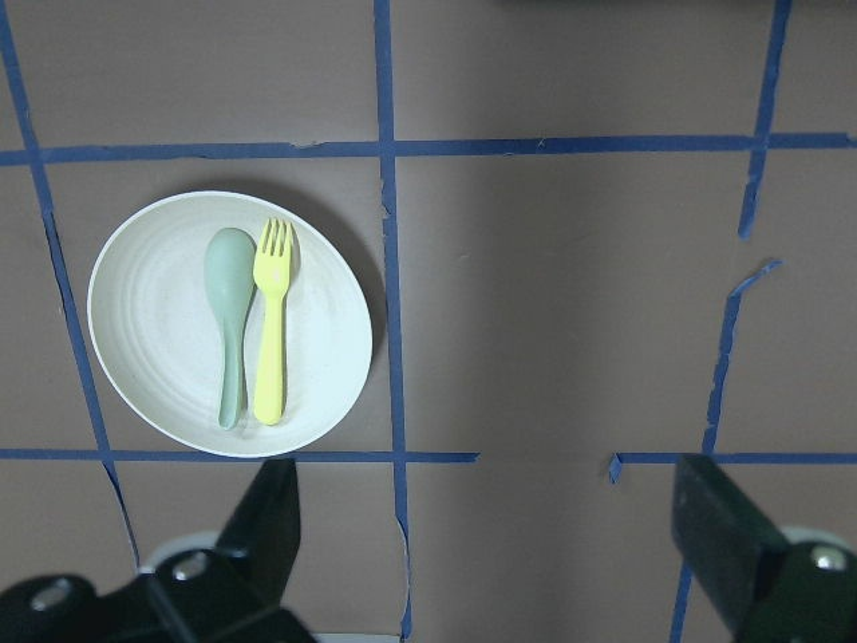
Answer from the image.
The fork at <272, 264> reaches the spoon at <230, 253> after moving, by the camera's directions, 0.030 m left, 0.008 m up and 0.007 m forward.
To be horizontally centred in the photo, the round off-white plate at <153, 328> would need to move right.
